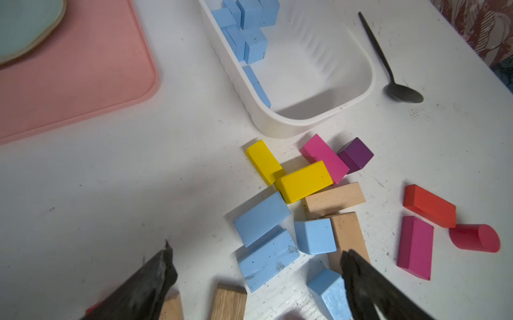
The length of the blue block at (268, 260) is about 59 millimetres.
The distance from the camera to the yellow block at (310, 179) comes out to 203 millimetres.
The span of the purple block at (355, 154) from edge to edge is 33 millimetres.
At its longest, the yellow block at (310, 179) measures roughly 60 millimetres.
